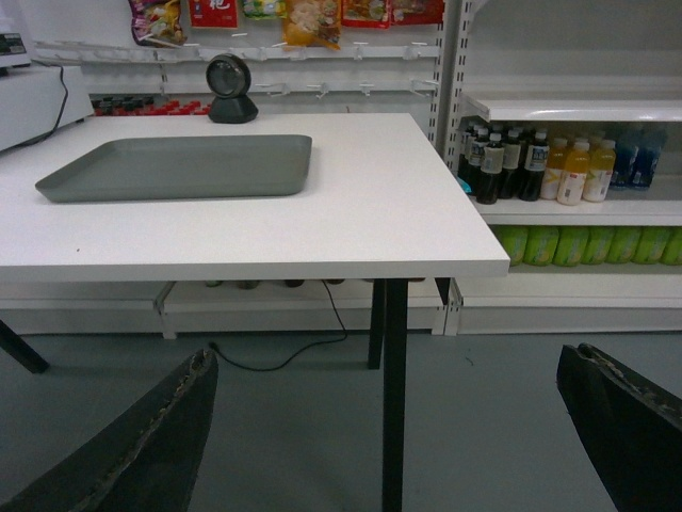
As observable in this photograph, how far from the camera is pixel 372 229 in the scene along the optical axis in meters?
0.479

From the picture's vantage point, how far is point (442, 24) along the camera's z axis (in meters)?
1.349

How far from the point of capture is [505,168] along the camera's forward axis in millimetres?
1343

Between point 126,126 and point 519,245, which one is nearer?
point 126,126

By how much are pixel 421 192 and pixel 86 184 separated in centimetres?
47.4

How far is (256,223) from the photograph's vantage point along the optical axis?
0.492 meters

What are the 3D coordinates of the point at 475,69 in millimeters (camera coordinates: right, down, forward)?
(418, -644, 1414)

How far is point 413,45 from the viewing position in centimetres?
136.9

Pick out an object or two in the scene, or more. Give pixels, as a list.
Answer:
- tray [181, 169]

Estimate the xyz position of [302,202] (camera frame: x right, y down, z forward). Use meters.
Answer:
(-0.062, -0.078, 0.547)

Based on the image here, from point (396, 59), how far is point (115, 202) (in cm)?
112.9

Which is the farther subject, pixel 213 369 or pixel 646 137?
pixel 646 137

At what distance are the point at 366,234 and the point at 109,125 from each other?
78.5 centimetres

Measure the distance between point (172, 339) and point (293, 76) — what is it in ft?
3.221

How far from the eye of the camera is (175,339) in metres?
1.456

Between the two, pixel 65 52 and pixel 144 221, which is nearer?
pixel 144 221

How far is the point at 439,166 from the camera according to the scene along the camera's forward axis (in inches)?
26.68

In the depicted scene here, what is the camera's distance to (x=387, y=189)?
0.591m
